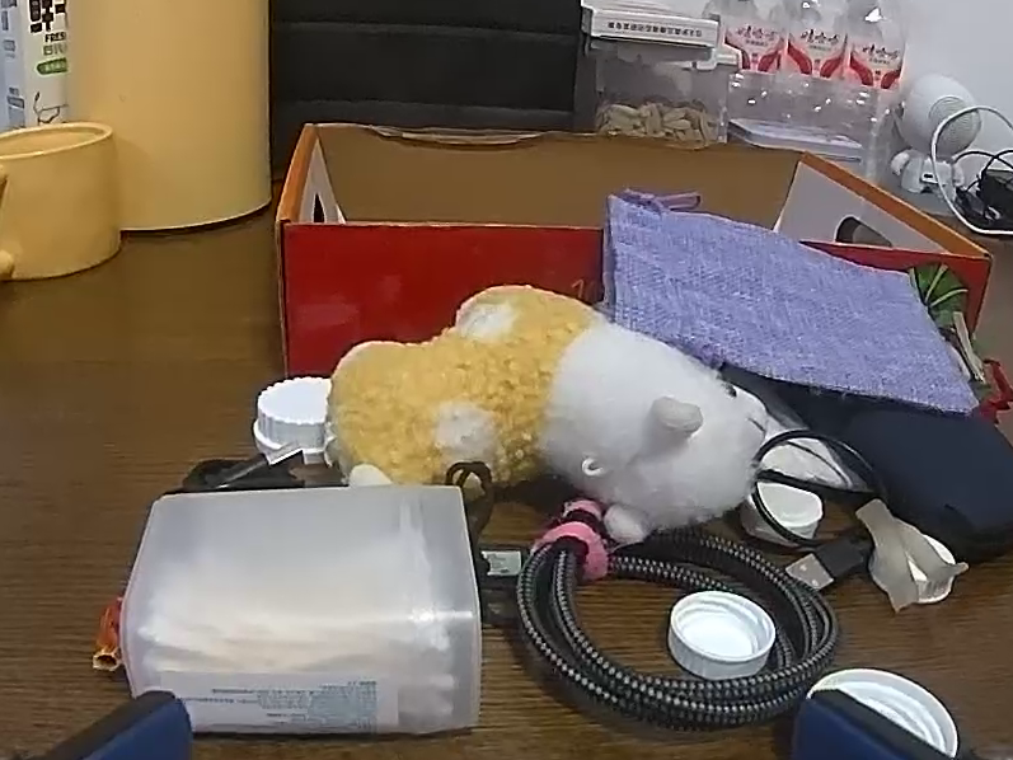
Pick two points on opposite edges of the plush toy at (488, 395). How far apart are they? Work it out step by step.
Real size ≈ 13.1 cm
Edge pixels: (340, 362), (754, 455)
Apparent size = √((754 - 340)² + (455 - 362)²) = 424 px
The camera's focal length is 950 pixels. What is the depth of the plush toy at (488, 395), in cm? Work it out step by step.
Depth = focal length · real size / apparent size = 950 · 13.1 / 424 = 29.4 cm
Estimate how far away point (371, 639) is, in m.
0.209
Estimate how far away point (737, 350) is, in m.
0.316
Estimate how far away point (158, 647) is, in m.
0.202
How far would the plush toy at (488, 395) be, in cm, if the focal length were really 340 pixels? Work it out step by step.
Depth = focal length · real size / apparent size = 340 · 13.1 / 424 = 10.5 cm
